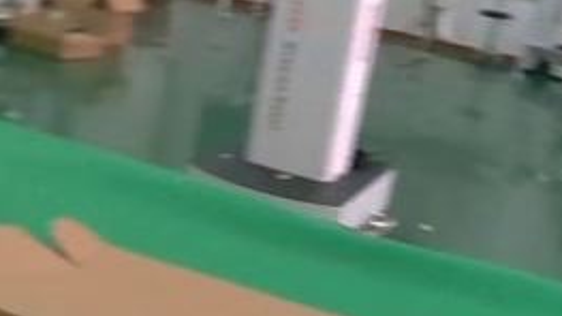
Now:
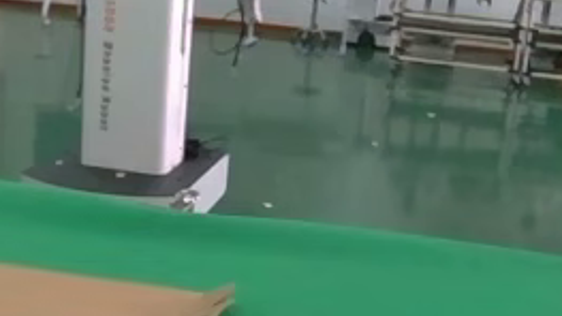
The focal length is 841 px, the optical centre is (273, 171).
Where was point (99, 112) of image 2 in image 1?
[269, 110]
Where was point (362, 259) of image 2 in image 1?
out of view
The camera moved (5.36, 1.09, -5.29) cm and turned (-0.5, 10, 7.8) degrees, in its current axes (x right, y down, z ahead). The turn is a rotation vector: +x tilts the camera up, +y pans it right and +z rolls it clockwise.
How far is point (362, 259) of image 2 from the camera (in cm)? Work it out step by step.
Same point in image 1: out of view, so can't triangulate
Depth by eye ~ 75.7 cm
